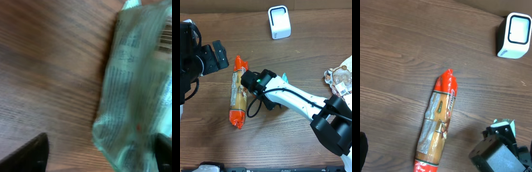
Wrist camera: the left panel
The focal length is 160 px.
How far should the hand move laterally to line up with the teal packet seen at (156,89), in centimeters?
It's 3.1 centimeters to the right.
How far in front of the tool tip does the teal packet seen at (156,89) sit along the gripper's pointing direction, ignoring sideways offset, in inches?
0.3 inches from the fingertips.
